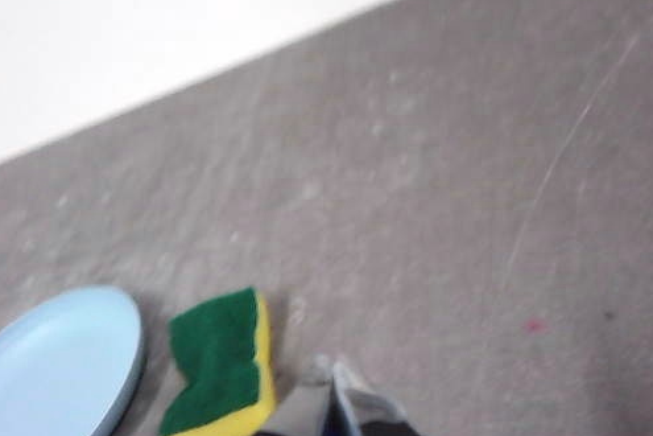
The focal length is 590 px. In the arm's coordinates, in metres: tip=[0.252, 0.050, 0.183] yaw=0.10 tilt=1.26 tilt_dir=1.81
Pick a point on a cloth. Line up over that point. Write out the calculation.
Cloth: pixel (218, 373)
Going straight down, the gripper lands: below the picture
Offset right in the picture ≈ -0.128 m
Offset up in the picture ≈ 0.138 m
Picture right, in the arm's axes = (cos(yaw), sin(yaw)) = (cos(0.10), sin(0.10)) = (0.995, 0.100)
Picture up, in the arm's axes = (-sin(yaw), cos(yaw)) = (-0.100, 0.995)
Move = offset right × picture right + offset up × picture up = -0.128 × (0.995, 0.100) + 0.138 × (-0.100, 0.995) = (-0.141, 0.125) m
New position = tip + move = (0.252, 0.050) + (-0.141, 0.125) = (0.111, 0.175) m
Distance to move = √((-0.141)² + 0.125²) = 0.188 m
Lined up before the move (within 0.02 m)? 0.188 ≥ 0.02, so no
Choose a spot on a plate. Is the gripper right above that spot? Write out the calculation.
Plate: pixel (25, 400)
Going straight down, the gripper lands: below the picture
Offset right in the picture ≈ -0.327 m
Offset up in the picture ≈ 0.197 m
Picture right, in the arm's axes = (cos(yaw), sin(yaw)) = (cos(0.10), sin(0.10)) = (0.995, 0.100)
Picture up, in the arm's axes = (-sin(yaw), cos(yaw)) = (-0.100, 0.995)
Move = offset right × picture right + offset up × picture up = -0.327 × (0.995, 0.100) + 0.197 × (-0.100, 0.995) = (-0.345, 0.163) m
New position = tip + move = (0.252, 0.050) + (-0.345, 0.163) = (-0.093, 0.213) m
Distance to move = √((-0.345)² + 0.163²) = 0.382 m
Lined up (within 0.02 m)? 0.382 ≥ 0.02, so no
